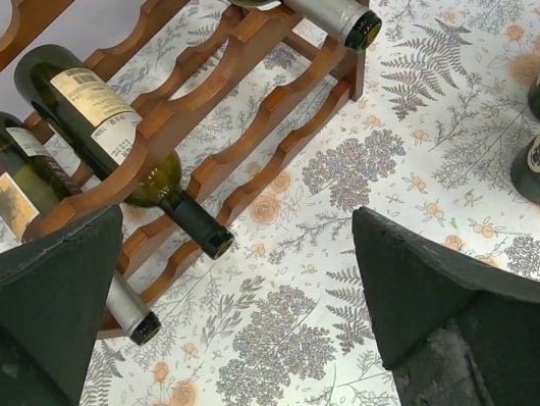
If the photo is rotated 90 degrees clockwise, which ends up farther left: the scalloped rail at (40, 2) or the bottle at (24, 184)?
the bottle
Scanning the photo from top to bottom, which of the bottle at (24, 184) or the scalloped rail at (40, 2) would you reach first?
the scalloped rail
Suppose a robot drags the scalloped rail at (40, 2) a little to the left. Relative to the image, is that toward the centre or away from the centre?
away from the centre
